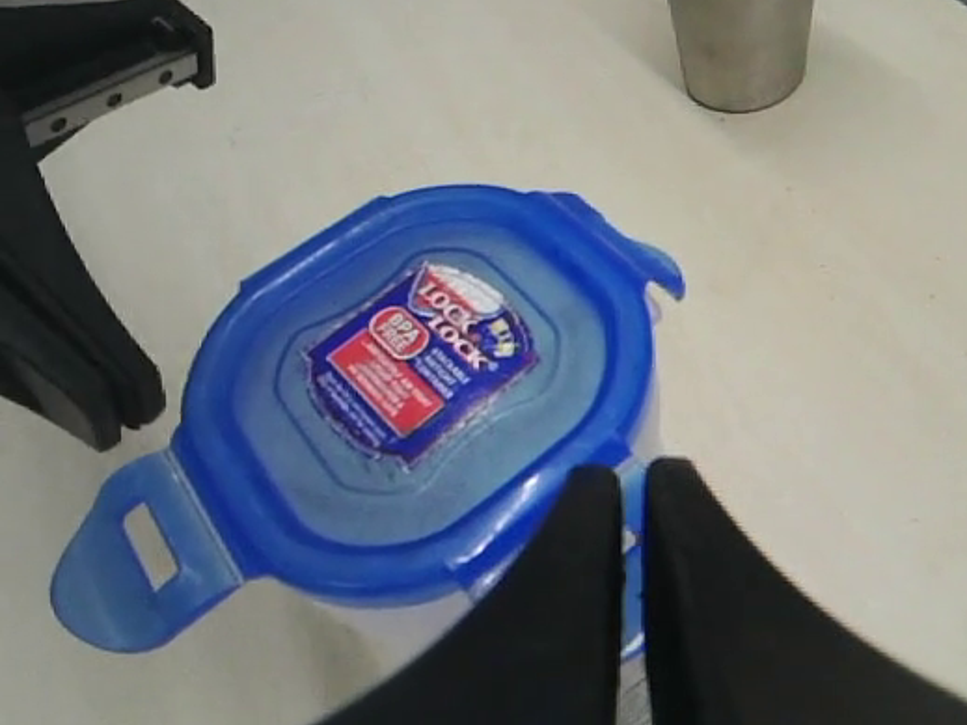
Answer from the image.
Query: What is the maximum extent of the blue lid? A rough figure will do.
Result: 5in
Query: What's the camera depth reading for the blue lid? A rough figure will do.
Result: 6in
